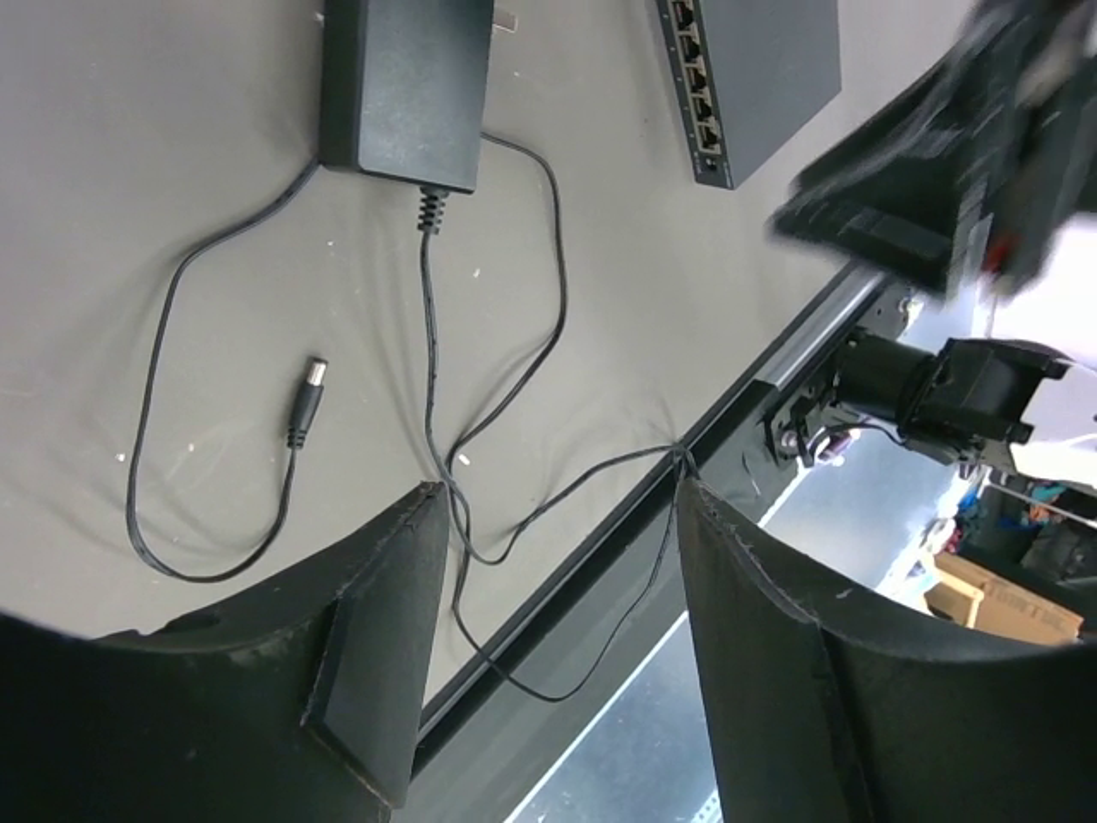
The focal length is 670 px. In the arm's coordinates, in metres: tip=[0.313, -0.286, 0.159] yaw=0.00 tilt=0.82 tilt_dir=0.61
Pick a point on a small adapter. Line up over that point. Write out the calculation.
Small adapter: at (405, 60)
Where the gripper would land: (309, 341)
Offset right in the picture ~ 0.029 m
Offset up in the picture ~ 0.093 m
Picture right, in the arm's axes = (cos(yaw), sin(yaw)) = (cos(0.00), sin(0.00)) = (1.000, 0.000)
Picture up, in the arm's axes = (-sin(yaw), cos(yaw)) = (0.000, 1.000)
Move = offset right * picture right + offset up * picture up = 0.029 * (1.000, 0.000) + 0.093 * (0.000, 1.000) = (0.029, 0.093) m
New position = tip + move = (0.313, -0.286) + (0.029, 0.093) = (0.342, -0.193) m
Length of the move = sqrt(0.029**2 + 0.093**2) = 0.097 m
Lined up to begin with (within 0.02 m)? 0.097 >= 0.02, so no
